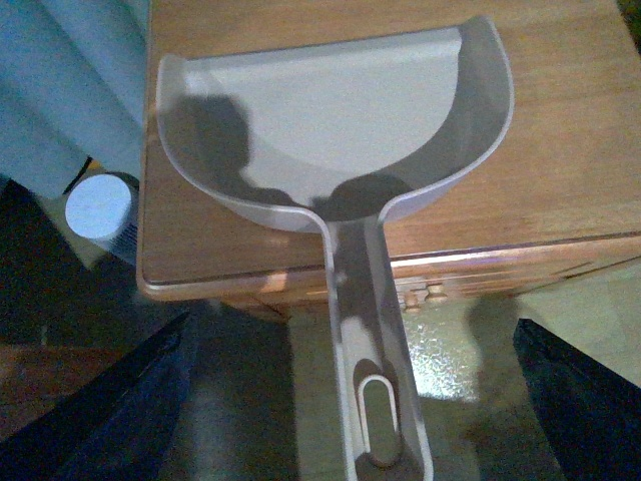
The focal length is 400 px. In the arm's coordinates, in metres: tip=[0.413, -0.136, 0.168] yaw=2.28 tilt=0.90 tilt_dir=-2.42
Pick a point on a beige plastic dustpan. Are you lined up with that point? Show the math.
Beige plastic dustpan: at (333, 140)
Spot straight below the gripper: (341, 358)
Offset right in the picture: about -0.002 m
Offset up in the picture: about 0.161 m
Picture right, in the arm's axes = (cos(yaw), sin(yaw)) = (cos(2.28), sin(2.28)) = (-0.651, 0.759)
Picture up, in the arm's axes = (-sin(yaw), cos(yaw)) = (-0.759, -0.651)
Move = offset right * picture right + offset up * picture up = -0.002 * (-0.651, 0.759) + 0.161 * (-0.759, -0.651) = (-0.121, -0.106) m
New position = tip + move = (0.413, -0.136) + (-0.121, -0.106) = (0.292, -0.242) m
Length of the move = sqrt((-0.121)^2 + (-0.106)^2) = 0.161 m
Lined up (within 0.02 m)? 0.161 >= 0.02, so no
